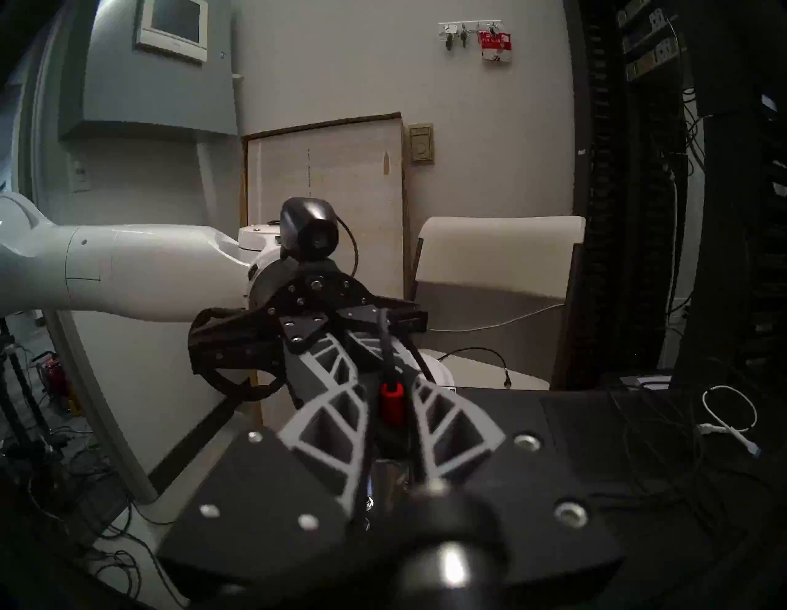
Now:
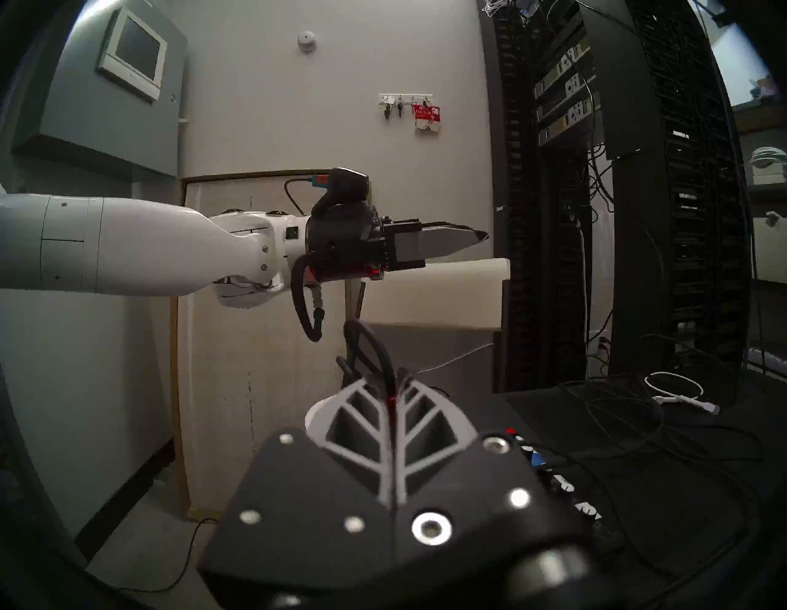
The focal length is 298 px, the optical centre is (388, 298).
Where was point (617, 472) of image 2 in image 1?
[622, 518]
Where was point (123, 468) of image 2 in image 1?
[205, 402]
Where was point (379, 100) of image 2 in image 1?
[439, 30]
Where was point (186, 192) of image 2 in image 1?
[248, 150]
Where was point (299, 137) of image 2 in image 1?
[354, 81]
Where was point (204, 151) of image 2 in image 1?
[262, 105]
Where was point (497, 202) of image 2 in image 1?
[579, 145]
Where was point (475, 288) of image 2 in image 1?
[542, 251]
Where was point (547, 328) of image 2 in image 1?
[626, 294]
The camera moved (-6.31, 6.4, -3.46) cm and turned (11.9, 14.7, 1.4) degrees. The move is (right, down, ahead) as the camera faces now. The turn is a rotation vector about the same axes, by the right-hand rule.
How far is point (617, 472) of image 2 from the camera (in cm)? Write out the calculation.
In image 1: (622, 518)
Lens distortion: too large to triangulate
Depth ≈ 24.0 cm
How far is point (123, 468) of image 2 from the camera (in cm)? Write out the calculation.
In image 1: (205, 402)
Lens distortion: too large to triangulate
Depth ≈ 89.9 cm
